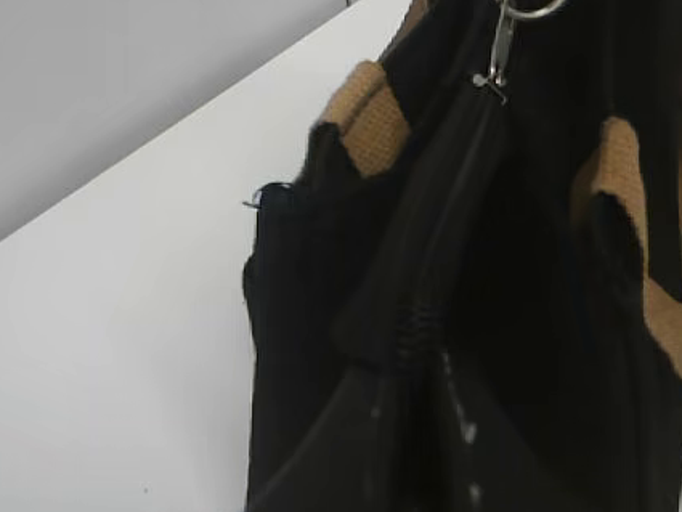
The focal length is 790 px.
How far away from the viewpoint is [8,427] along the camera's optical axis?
360mm

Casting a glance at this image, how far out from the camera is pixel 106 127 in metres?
0.452

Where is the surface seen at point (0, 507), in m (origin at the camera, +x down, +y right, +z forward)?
(0.100, -0.136, 0.338)

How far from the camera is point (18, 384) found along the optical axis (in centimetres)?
37.3

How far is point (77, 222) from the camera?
42.7 cm

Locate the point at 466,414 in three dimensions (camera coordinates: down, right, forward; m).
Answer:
(0.019, 0.015, 0.096)

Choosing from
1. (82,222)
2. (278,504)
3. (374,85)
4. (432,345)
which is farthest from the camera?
(82,222)

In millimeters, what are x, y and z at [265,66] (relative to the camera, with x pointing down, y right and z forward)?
(-117, -47, 486)

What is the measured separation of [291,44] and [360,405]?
44.8 centimetres

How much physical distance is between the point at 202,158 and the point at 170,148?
0.073 ft

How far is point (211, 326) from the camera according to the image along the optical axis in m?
0.376

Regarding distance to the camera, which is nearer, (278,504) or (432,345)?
(278,504)

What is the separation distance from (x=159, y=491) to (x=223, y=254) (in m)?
0.118

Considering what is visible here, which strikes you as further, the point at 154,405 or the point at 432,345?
the point at 154,405

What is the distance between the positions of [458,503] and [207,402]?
11.19 inches

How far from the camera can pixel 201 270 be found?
1.302ft

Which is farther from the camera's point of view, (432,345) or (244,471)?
(244,471)

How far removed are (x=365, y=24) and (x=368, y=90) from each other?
342 millimetres

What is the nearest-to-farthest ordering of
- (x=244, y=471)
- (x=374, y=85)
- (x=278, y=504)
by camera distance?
(x=278, y=504), (x=374, y=85), (x=244, y=471)

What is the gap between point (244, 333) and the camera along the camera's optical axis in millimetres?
370

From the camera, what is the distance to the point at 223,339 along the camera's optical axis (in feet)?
1.215

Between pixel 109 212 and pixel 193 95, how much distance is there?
0.098 m

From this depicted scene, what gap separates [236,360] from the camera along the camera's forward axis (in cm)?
36.2
